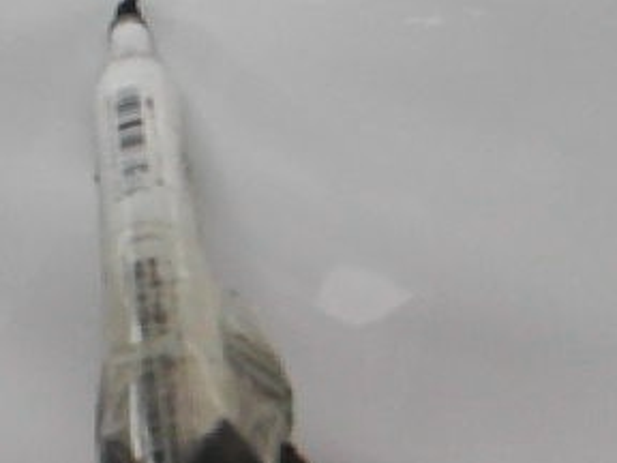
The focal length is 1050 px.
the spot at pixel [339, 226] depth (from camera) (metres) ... 0.202
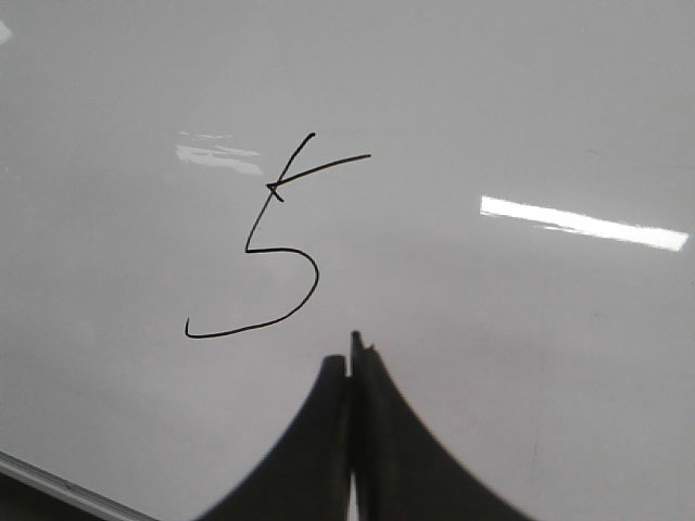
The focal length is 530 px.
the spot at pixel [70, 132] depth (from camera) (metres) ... 0.464
